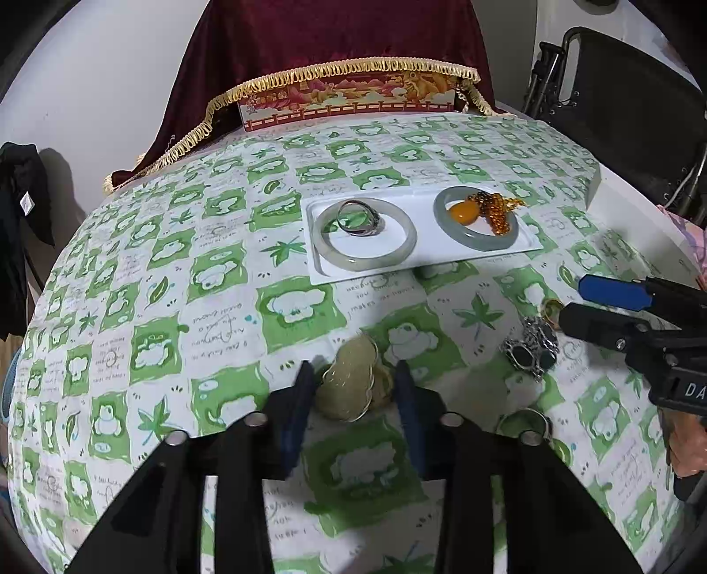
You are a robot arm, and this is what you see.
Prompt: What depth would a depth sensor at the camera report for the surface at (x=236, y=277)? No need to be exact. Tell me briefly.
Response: Maybe 0.16 m.

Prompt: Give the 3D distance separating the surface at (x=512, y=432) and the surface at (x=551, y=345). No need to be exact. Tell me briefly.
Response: Roughly 0.06 m in a straight line.

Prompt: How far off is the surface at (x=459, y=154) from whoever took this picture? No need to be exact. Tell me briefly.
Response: Approximately 0.27 m.

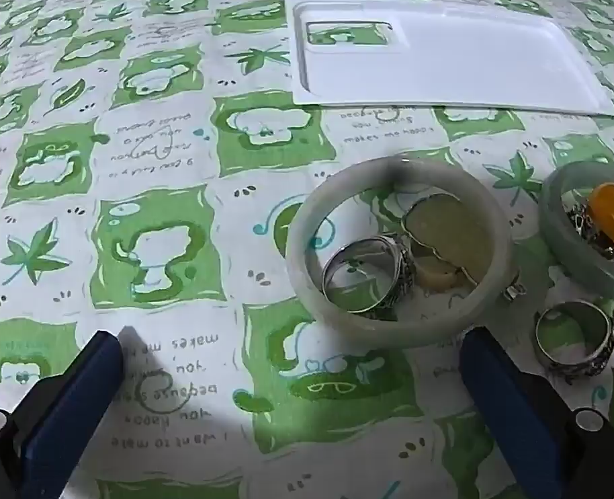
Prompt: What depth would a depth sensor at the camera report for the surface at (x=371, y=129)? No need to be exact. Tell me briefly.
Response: Maybe 0.16 m.

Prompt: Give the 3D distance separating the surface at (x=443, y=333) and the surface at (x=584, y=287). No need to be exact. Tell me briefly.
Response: Roughly 0.06 m in a straight line.

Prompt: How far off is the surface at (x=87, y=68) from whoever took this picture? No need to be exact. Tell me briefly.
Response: Approximately 0.18 m.

